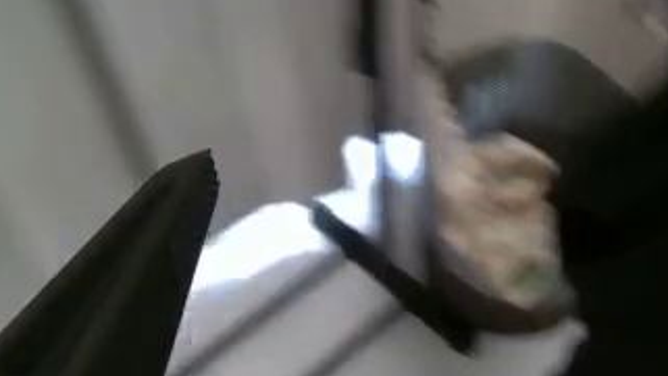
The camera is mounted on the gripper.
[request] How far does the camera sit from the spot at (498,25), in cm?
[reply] Its depth is about 108.4 cm.
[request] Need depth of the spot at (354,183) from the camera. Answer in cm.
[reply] Roughly 132.7 cm from the viewpoint.
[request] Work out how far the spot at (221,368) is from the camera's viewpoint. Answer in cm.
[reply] Its depth is about 108.3 cm.
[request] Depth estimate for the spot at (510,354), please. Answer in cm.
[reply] Maybe 105.8 cm.
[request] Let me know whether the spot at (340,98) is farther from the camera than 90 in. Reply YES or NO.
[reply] NO
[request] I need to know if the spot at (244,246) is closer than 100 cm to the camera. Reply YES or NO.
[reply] NO
